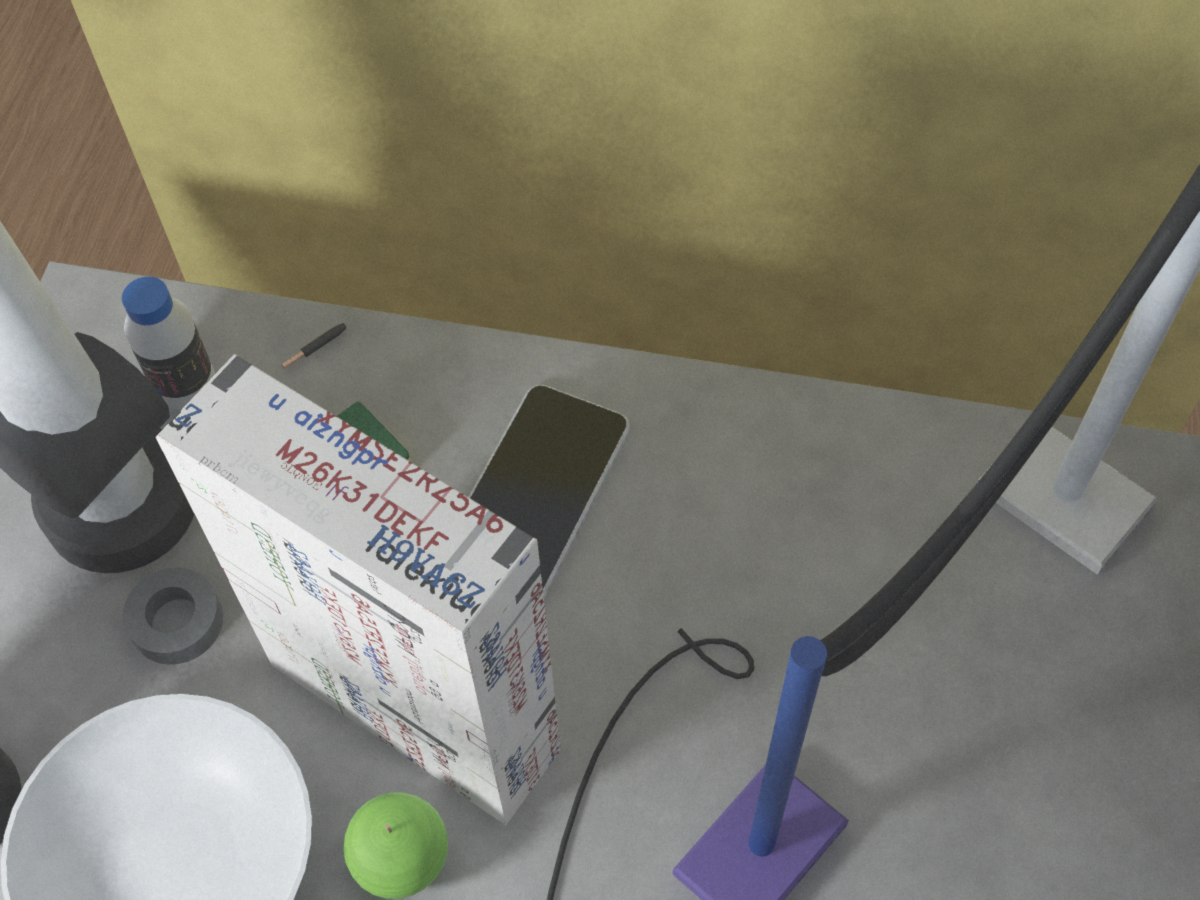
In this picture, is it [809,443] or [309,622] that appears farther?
[809,443]

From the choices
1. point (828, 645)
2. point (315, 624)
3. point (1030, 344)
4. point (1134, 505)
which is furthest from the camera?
point (1030, 344)

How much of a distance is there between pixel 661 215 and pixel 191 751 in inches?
21.77

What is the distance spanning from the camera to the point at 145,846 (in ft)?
3.130

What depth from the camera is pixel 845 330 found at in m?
1.341

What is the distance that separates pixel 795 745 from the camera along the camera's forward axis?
769 millimetres

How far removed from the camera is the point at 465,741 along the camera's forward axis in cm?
86.0

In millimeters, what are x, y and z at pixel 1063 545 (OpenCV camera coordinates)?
(303, 62, 1040)

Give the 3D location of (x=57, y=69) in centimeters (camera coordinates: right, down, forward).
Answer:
(-85.3, -59.8, 250.2)

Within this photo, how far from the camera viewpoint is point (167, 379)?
1.080 meters

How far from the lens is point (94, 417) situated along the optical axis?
0.950m

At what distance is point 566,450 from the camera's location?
1.082m

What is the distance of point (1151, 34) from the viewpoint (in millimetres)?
1005

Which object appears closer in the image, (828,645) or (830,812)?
(828,645)

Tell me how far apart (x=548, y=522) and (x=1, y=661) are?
0.362 meters

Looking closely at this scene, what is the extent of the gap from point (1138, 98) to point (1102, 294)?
21.6cm

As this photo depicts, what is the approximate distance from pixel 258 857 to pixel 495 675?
25.7cm
